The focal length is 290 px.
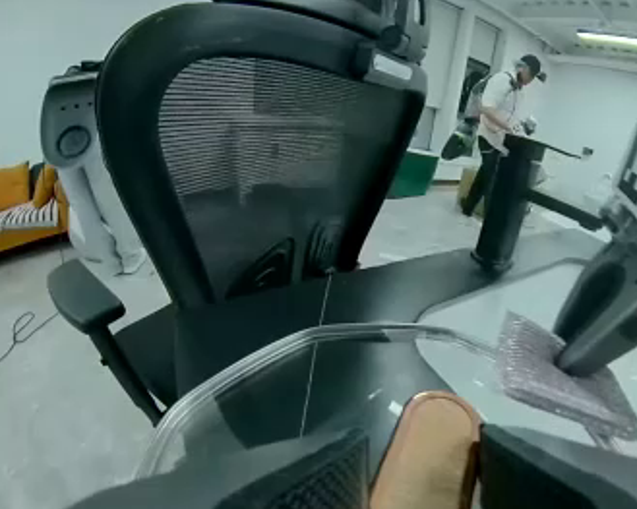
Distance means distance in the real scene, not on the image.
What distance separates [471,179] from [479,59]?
89.71 inches

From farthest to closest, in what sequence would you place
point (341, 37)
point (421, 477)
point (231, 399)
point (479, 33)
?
point (479, 33), point (341, 37), point (231, 399), point (421, 477)

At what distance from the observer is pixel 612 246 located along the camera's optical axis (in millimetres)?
149

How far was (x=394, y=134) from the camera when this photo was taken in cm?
50.6

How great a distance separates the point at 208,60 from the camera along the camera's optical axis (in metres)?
0.198

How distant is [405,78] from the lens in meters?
0.329

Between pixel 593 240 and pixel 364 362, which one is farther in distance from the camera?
pixel 593 240

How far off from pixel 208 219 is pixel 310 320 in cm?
13.7

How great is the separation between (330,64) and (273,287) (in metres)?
0.322

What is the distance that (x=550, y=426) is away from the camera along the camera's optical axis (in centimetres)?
14.0

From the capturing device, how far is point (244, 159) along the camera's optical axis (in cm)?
29.0

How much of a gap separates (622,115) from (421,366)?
5.265 meters

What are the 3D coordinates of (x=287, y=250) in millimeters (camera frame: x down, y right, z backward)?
(-6, -47, -466)

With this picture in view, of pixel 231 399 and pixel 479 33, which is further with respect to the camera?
pixel 479 33

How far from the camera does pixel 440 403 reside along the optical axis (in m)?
0.104

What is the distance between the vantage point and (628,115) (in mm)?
2478

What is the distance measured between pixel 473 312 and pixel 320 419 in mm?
198

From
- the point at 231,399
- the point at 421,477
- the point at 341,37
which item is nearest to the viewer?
the point at 421,477

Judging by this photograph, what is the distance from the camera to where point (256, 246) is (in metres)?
0.392

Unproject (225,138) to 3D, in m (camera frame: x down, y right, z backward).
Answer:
(-0.099, -0.083, -0.258)

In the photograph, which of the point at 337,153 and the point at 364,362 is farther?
the point at 337,153

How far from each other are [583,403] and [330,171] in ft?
1.342

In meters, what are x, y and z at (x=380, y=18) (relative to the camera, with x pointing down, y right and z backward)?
(-0.250, 0.045, -0.265)
